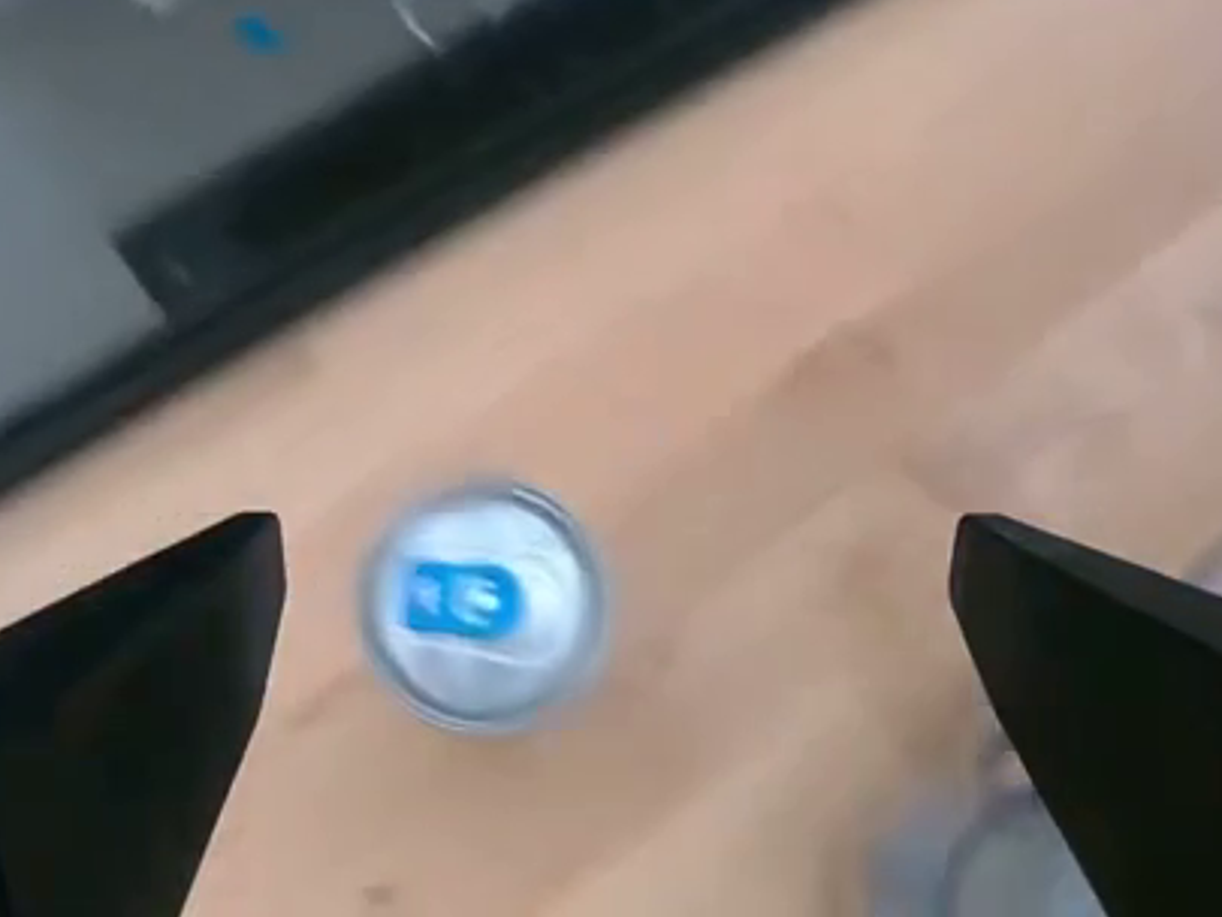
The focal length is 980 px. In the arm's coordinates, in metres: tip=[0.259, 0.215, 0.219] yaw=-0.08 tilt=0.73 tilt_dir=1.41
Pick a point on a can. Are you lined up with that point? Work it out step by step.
Can: pixel (487, 589)
Going straight down, the gripper lands at: (566, 654)
Offset right in the image ≈ -0.016 m
Offset up in the image ≈ 0.012 m
Image right, in the arm's axes = (cos(yaw), sin(yaw)) = (cos(-0.08), sin(-0.08)) = (0.997, -0.080)
Image up, in the arm's axes = (-sin(yaw), cos(yaw)) = (0.080, 0.997)
Move = offset right * image right + offset up * image up = -0.016 * (0.997, -0.080) + 0.012 * (0.080, 0.997) = (-0.015, 0.013) m
Goal = tip + move = (0.259, 0.215) + (-0.015, 0.013) = (0.244, 0.228) m
Distance to move = sqrt((-0.015)^2 + 0.013^2) = 0.01985 m
Lined up (within 0.02 m)? 0.01985 < 0.02, so yes
